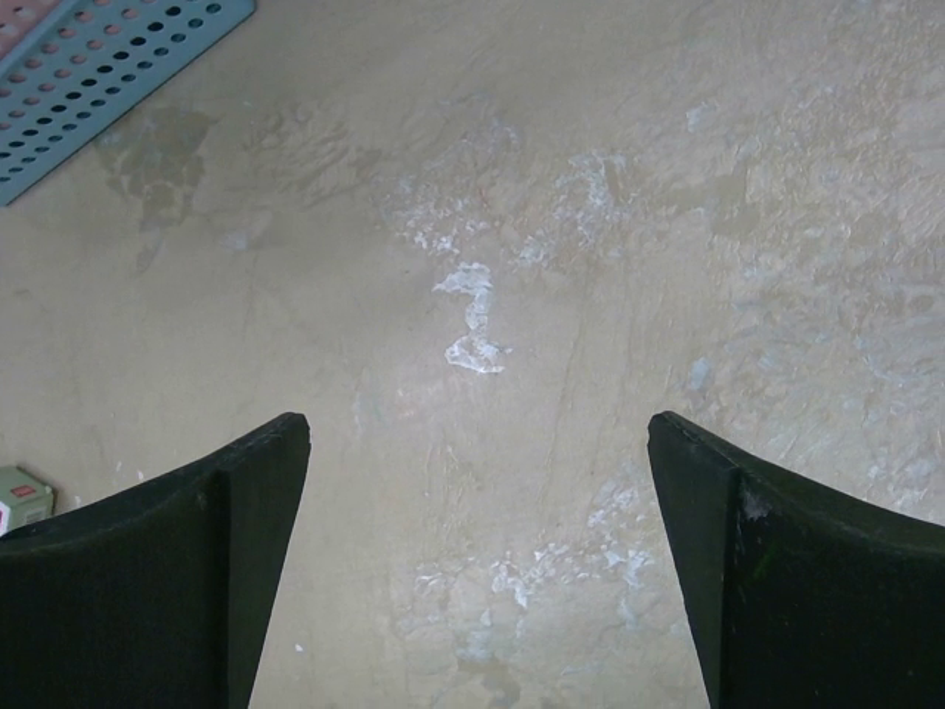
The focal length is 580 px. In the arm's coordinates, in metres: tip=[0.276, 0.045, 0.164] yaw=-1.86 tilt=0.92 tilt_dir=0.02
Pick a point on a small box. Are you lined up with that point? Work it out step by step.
Small box: pixel (24, 495)
Where the gripper would land, going straight down: (592, 384)
Offset right in the picture ~ -0.409 m
Offset up in the picture ~ -0.089 m
Picture right, in the arm's axes = (cos(yaw), sin(yaw)) = (cos(-1.86), sin(-1.86)) = (-0.285, -0.958)
Picture up, in the arm's axes = (-sin(yaw), cos(yaw)) = (0.958, -0.285)
Move = offset right * picture right + offset up * picture up = -0.409 * (-0.285, -0.958) + (-0.089) * (0.958, -0.285) = (0.031, 0.417) m
New position = tip + move = (0.276, 0.045) + (0.031, 0.417) = (0.307, 0.462) m
Length of the move = sqrt(0.031**2 + 0.417**2) = 0.418 m
Lined up (within 0.02 m)? 0.418 >= 0.02, so no
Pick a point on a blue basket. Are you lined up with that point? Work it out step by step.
Blue basket: pixel (96, 55)
Where the gripper would land, going straight down: (592, 384)
Offset right in the picture ~ -0.266 m
Offset up in the picture ~ 0.183 m
Picture right, in the arm's axes = (cos(yaw), sin(yaw)) = (cos(-1.86), sin(-1.86)) = (-0.285, -0.958)
Picture up, in the arm's axes = (-sin(yaw), cos(yaw)) = (0.958, -0.285)
Move = offset right * picture right + offset up * picture up = -0.266 * (-0.285, -0.958) + 0.183 * (0.958, -0.285) = (0.251, 0.203) m
New position = tip + move = (0.276, 0.045) + (0.251, 0.203) = (0.527, 0.248) m
Length of the move = sqrt(0.251**2 + 0.203**2) = 0.323 m
Lined up (within 0.02 m)? 0.323 >= 0.02, so no
